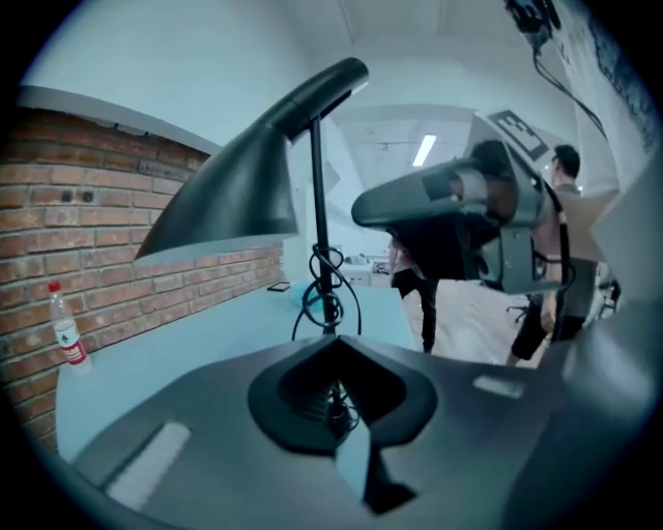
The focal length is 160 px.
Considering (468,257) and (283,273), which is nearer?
(468,257)

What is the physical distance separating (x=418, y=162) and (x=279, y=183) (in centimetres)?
412.1

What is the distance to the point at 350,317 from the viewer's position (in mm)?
567

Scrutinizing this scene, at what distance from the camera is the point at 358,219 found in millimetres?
121

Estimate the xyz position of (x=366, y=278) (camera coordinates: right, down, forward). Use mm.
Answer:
(321, 166, 1454)

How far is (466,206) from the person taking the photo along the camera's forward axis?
0.295ft

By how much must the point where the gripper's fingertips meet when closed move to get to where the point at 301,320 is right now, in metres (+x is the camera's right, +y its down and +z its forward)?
(-0.118, 0.161, 0.431)

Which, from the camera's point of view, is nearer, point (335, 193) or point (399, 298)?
point (399, 298)

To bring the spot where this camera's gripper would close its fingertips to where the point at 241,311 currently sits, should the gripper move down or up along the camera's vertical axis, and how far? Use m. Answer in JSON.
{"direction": "down", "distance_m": 0.157}

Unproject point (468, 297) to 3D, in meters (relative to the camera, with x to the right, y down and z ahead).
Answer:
(2.601, 0.692, 2.386)

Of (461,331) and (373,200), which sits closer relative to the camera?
(373,200)

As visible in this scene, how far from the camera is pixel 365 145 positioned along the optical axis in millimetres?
2755

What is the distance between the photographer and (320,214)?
0.137 meters

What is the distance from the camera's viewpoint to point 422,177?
0.313 feet

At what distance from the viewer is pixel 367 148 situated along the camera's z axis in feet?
9.368

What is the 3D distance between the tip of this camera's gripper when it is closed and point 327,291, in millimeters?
44

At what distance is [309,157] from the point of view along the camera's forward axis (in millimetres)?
989

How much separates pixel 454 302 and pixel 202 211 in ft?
10.473

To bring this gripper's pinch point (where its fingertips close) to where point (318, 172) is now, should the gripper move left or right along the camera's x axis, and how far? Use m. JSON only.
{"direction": "left", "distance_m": 0.021}

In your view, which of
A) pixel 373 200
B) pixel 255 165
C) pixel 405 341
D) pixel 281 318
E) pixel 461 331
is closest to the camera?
pixel 255 165

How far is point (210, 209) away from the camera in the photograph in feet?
0.249

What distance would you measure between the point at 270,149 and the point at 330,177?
49.15 inches

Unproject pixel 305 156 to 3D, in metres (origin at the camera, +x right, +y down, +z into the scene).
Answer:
(-0.195, -0.752, 0.989)

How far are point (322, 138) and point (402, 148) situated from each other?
2.802 metres

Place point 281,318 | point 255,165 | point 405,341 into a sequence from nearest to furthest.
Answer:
point 255,165
point 405,341
point 281,318

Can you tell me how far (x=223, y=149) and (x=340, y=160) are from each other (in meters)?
1.436

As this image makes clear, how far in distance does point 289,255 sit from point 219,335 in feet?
2.600
